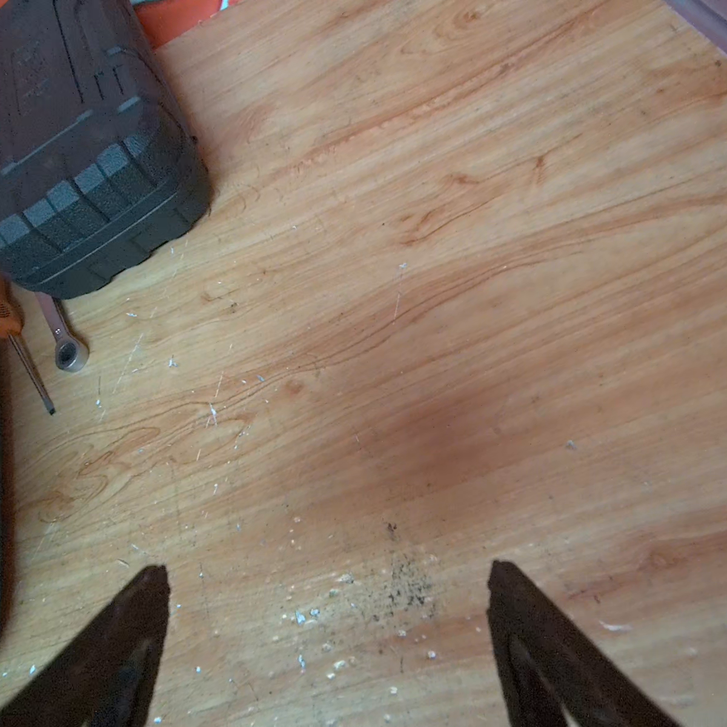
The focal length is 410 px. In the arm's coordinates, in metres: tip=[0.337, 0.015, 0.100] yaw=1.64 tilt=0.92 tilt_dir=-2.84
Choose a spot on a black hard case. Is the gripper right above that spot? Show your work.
Black hard case: pixel (62, 139)
Where the gripper would land: (393, 572)
Error right in the image ~ -0.161 m
Error up in the image ~ 0.204 m
Image right, in the arm's axes = (cos(yaw), sin(yaw)) = (cos(1.64), sin(1.64)) = (-0.069, 0.998)
Image up, in the arm's axes = (-sin(yaw), cos(yaw)) = (-0.998, -0.069)
Move = error right * image right + error up * image up = -0.161 * (-0.069, 0.998) + 0.204 * (-0.998, -0.069) = (-0.192, -0.175) m
Goal = tip + move = (0.337, 0.015) + (-0.192, -0.175) = (0.145, -0.160) m
Distance to move = sqrt((-0.192)**2 + (-0.175)**2) = 0.260 m
Lined up (within 0.02 m)? 0.260 >= 0.02, so no
